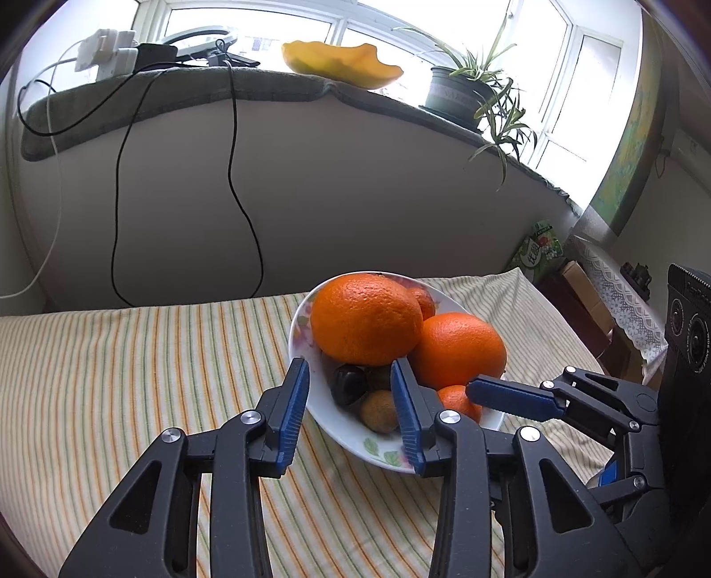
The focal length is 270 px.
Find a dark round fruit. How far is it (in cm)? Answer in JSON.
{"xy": [349, 386], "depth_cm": 15.9}
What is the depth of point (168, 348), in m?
0.166
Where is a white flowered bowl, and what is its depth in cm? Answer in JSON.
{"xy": [381, 450], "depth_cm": 13.6}
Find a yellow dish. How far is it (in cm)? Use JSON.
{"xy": [356, 65], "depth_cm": 25.4}
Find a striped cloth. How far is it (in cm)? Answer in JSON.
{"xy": [354, 514], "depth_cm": 12.4}
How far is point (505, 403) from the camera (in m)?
0.123
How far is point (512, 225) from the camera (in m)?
0.643
